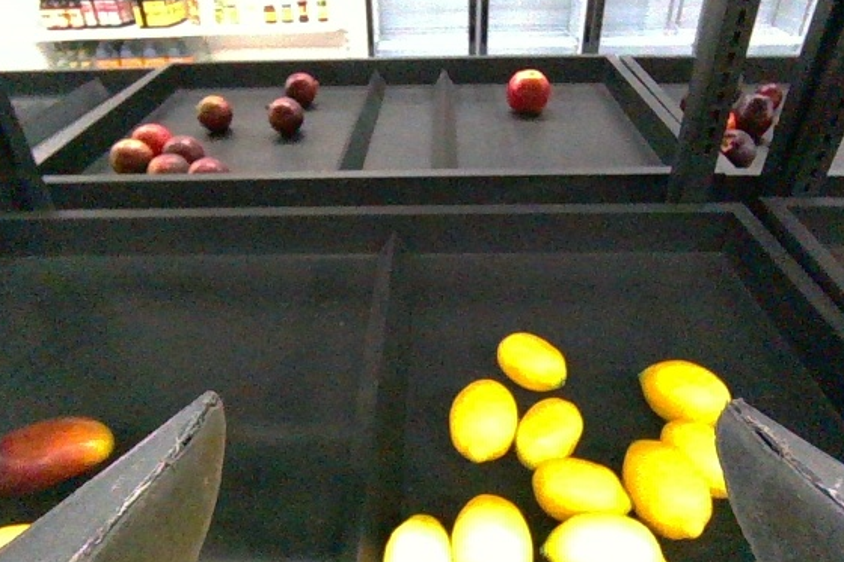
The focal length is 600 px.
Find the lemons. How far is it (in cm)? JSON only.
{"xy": [492, 550], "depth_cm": 47.3}
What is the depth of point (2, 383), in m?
0.710
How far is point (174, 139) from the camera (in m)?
1.130
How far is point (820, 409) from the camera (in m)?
0.641
